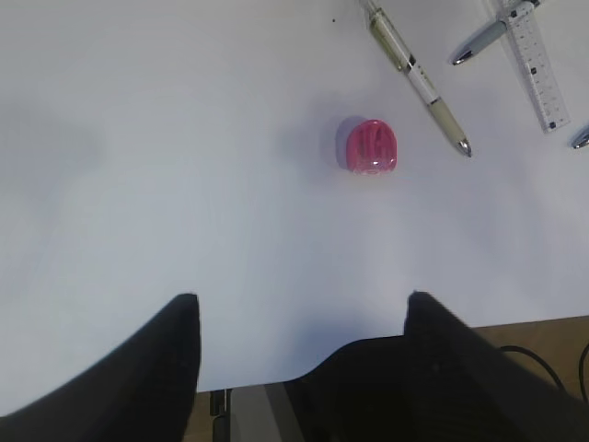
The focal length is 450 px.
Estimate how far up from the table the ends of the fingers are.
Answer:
0.221 m
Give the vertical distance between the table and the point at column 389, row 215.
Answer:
0.000 m
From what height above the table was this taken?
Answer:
0.339 m
